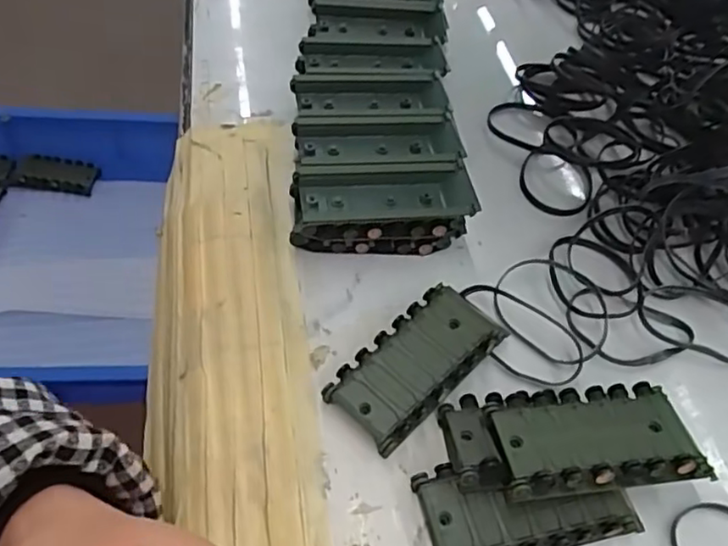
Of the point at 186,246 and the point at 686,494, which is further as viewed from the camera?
the point at 186,246

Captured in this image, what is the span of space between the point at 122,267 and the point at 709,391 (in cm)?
57.5

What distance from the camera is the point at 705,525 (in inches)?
11.35

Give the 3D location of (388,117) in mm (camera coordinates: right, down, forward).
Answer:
(16, -99, 404)

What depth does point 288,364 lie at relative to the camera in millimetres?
313

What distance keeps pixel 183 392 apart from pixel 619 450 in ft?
0.65

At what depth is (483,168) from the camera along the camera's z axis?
432 millimetres

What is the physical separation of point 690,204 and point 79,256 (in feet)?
1.95

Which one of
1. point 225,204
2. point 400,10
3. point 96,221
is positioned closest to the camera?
point 225,204

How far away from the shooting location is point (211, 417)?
28.7cm

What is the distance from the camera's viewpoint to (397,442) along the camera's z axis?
11.39 inches

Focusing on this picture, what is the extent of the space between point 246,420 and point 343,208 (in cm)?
12.8

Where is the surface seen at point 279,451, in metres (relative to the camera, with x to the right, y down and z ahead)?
(-0.038, 0.080, 0.283)

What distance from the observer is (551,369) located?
0.33m

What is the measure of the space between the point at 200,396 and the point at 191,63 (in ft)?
0.93

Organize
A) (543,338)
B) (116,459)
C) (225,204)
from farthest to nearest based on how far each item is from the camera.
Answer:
(225,204)
(543,338)
(116,459)

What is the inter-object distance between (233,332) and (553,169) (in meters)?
0.26

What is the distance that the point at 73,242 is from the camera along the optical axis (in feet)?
2.30

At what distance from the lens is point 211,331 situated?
0.32 metres

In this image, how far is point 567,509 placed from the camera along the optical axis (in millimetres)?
276

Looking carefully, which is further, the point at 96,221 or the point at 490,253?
the point at 96,221

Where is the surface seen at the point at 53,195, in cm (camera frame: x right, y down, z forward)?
(-36.6, -9.1, 74.6)

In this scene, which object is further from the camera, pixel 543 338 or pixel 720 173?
pixel 720 173
